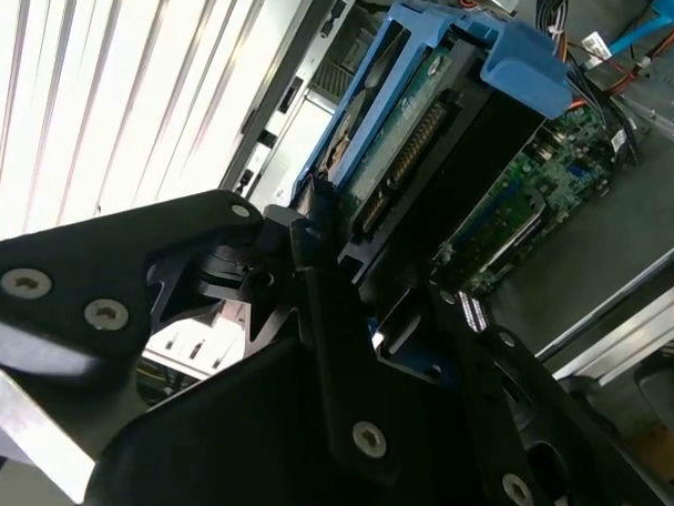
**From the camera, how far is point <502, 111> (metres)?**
about 0.109 m

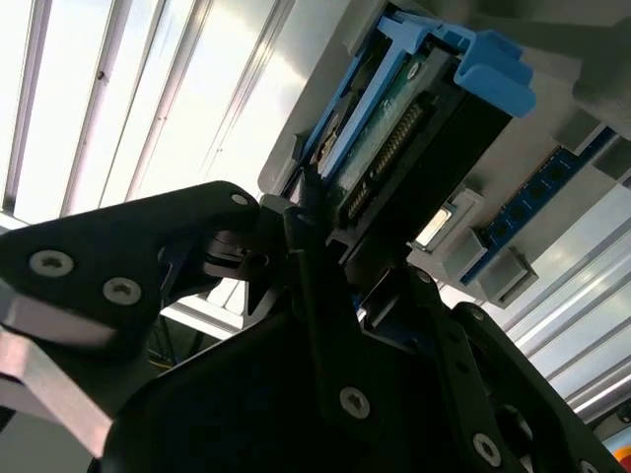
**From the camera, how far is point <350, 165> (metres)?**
about 0.127 m

